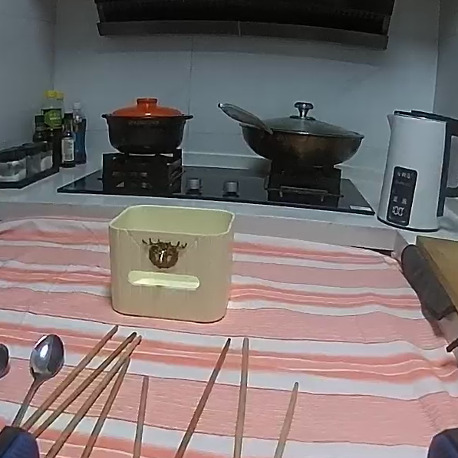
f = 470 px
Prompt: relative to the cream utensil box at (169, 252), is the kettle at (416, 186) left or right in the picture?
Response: right

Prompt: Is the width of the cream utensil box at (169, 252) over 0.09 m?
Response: yes

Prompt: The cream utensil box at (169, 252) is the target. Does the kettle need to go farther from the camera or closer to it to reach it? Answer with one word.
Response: closer

